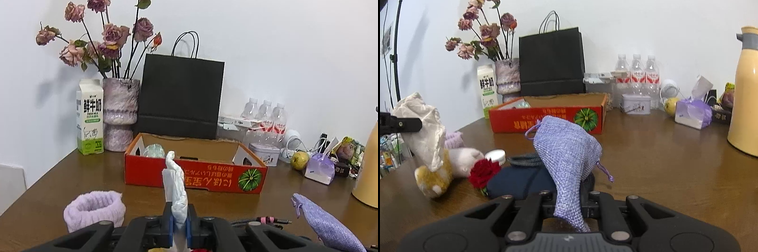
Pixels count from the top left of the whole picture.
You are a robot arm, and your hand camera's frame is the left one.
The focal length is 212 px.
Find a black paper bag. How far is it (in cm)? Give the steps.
Position in the image: (181, 97)
Opposite edges: (139, 93), (220, 101)
Span in the image = √((220 − 139)² + (101 − 93)²) = 81 px
Actual span ≈ 25.4 cm
Depth = focal length × actual span / span in the image = 212 × 25.4 / 81 = 66.5 cm
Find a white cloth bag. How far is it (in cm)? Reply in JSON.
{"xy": [176, 190], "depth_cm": 12.1}
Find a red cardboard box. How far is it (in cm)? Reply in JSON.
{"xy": [195, 177], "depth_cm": 46.4}
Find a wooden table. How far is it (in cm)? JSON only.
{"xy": [39, 207], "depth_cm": 32.5}
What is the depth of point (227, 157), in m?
0.69
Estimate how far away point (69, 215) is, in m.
0.25
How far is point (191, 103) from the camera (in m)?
0.65
